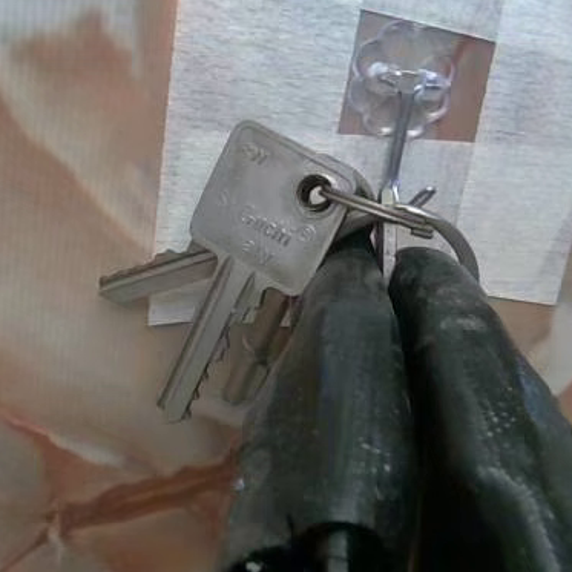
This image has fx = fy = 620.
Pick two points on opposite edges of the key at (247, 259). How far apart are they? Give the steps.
Real size ≈ 5.6 cm
Opposite edges: (172, 420), (301, 145)
Size in pixels = sqrt((301 - 172)^2 + (420 - 145)^2) = 304 px
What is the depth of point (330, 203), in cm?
10.3
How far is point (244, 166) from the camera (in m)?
0.103
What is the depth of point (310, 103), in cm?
11.8
